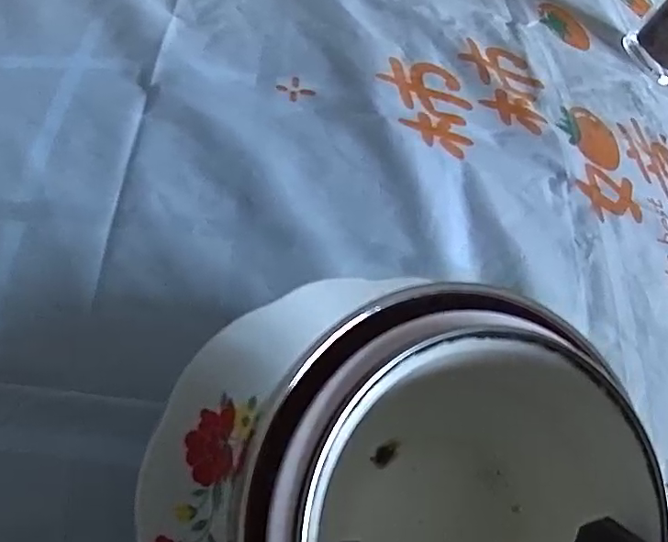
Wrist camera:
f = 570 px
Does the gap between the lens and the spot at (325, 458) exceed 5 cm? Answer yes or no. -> yes
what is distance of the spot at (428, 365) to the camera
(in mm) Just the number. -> 133
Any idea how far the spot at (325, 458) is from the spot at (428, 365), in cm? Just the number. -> 3.6
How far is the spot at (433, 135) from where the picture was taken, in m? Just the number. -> 0.312
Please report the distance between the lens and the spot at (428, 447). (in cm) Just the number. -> 16.1
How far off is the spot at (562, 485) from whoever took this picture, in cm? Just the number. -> 15.1
